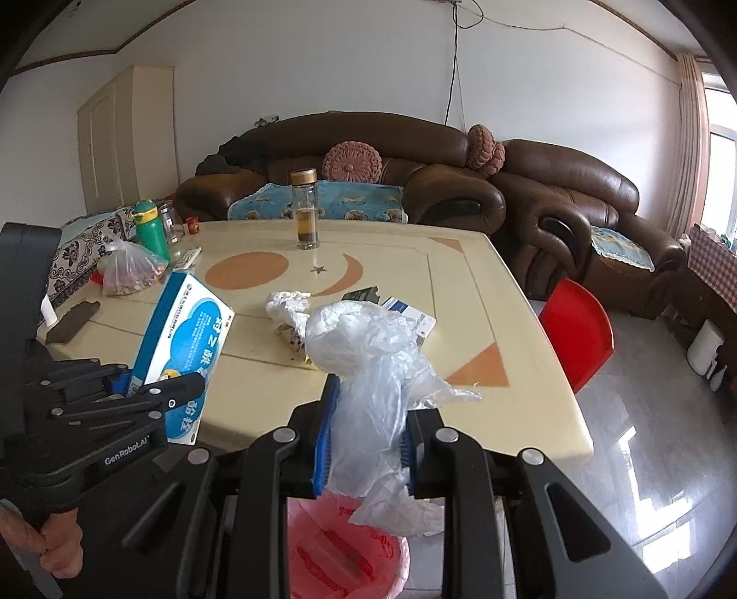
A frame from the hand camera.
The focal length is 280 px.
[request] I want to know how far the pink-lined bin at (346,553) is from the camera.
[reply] 47.1 cm
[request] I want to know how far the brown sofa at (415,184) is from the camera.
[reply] 126.6 cm
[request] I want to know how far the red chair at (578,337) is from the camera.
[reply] 51.0 cm
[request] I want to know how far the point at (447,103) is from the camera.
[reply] 154.9 cm
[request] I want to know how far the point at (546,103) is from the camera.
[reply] 134.6 cm
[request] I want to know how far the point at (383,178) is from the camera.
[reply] 158.6 cm
